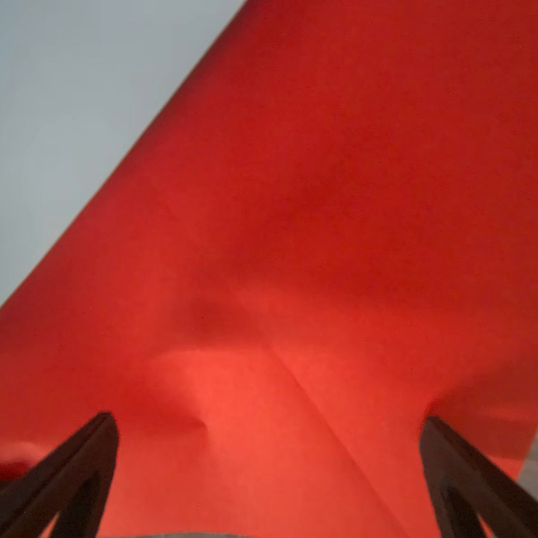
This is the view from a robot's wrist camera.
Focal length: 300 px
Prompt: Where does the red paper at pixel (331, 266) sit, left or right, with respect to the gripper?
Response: right

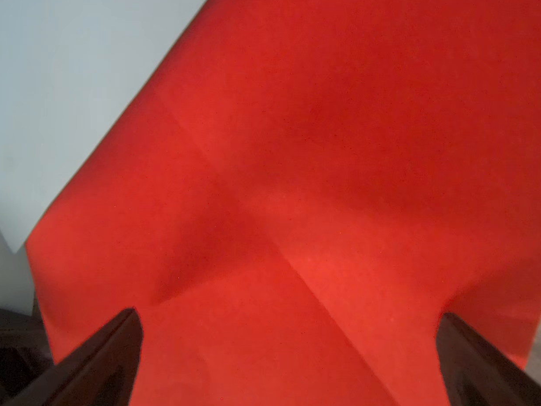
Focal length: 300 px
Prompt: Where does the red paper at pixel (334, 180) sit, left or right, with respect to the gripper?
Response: right

